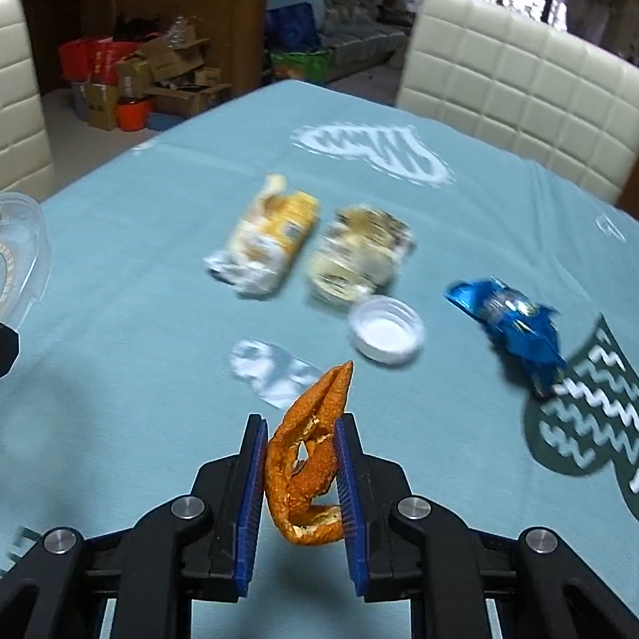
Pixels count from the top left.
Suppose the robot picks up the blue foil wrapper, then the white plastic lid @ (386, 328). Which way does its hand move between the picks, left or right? left
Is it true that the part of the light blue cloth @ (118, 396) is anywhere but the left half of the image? no
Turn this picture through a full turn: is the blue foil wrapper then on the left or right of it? right
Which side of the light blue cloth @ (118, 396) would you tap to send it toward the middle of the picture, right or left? left
